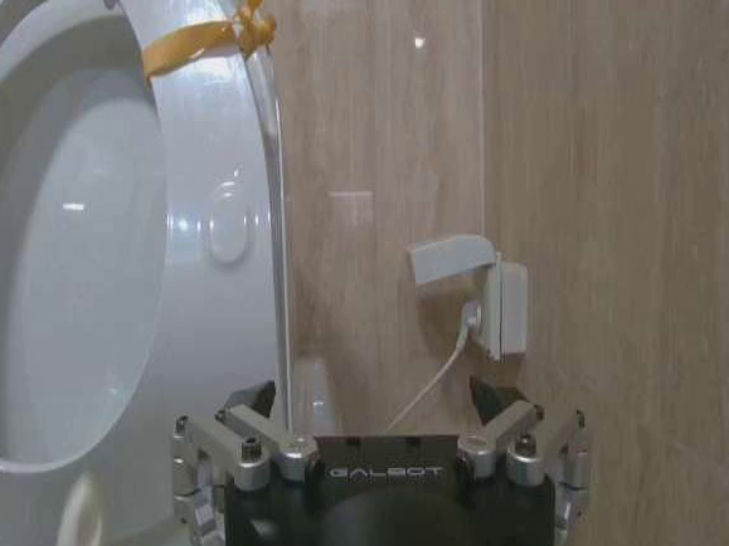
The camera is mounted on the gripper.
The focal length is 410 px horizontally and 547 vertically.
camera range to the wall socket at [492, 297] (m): 0.56
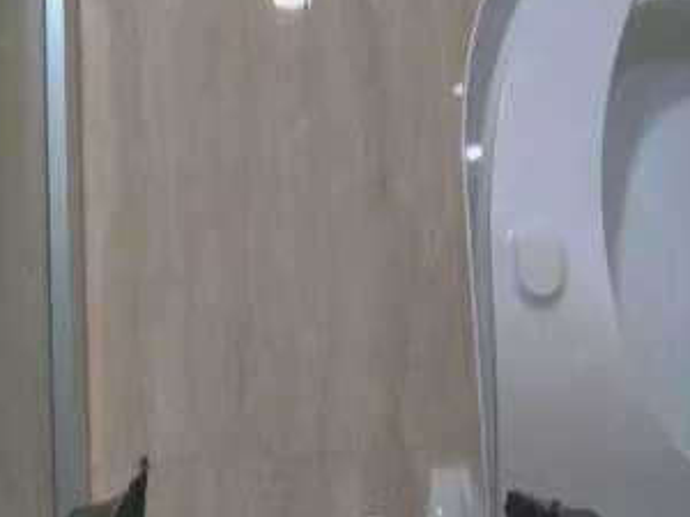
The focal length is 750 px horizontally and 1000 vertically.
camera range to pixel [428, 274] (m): 0.88
